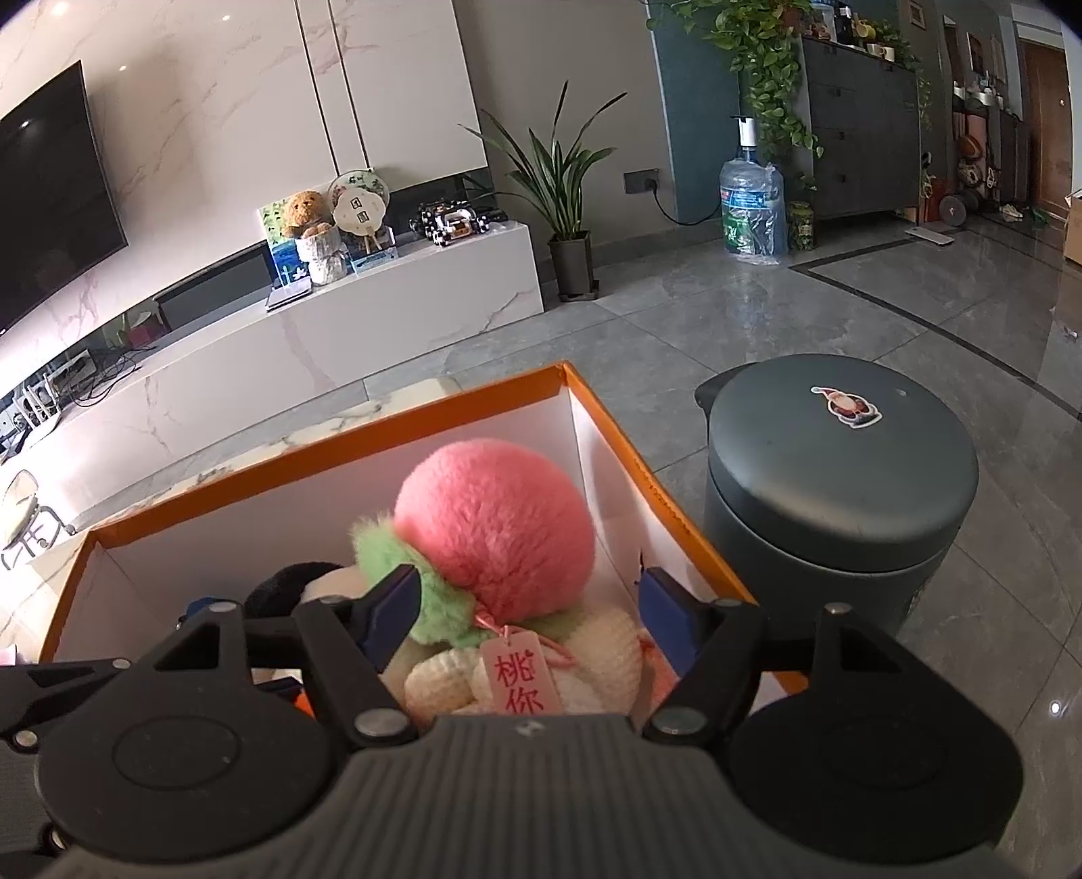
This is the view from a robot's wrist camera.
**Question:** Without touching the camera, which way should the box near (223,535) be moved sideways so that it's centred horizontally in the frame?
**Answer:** right

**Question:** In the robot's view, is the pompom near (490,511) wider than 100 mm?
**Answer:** no

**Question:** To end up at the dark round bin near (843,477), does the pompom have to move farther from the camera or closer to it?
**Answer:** farther

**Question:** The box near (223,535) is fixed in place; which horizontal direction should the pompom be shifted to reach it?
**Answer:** left

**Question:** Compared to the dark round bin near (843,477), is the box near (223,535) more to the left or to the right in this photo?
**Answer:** left

